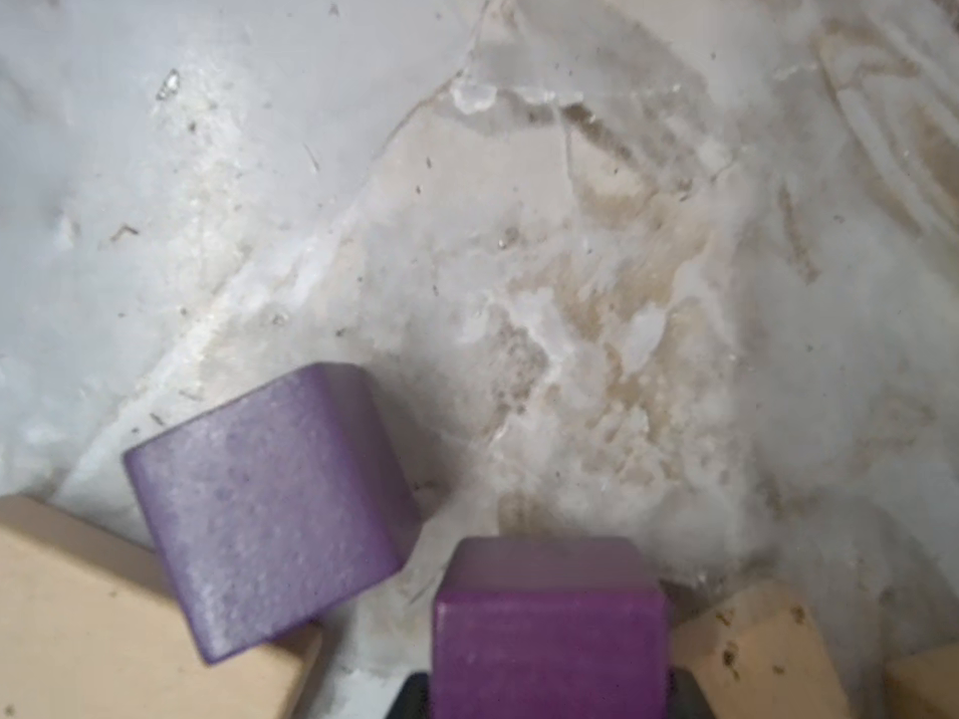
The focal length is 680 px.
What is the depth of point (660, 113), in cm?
13.2
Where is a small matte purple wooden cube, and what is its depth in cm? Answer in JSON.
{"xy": [272, 491], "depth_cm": 9.4}
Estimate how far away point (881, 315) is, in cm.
13.3
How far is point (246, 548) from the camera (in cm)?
9.4
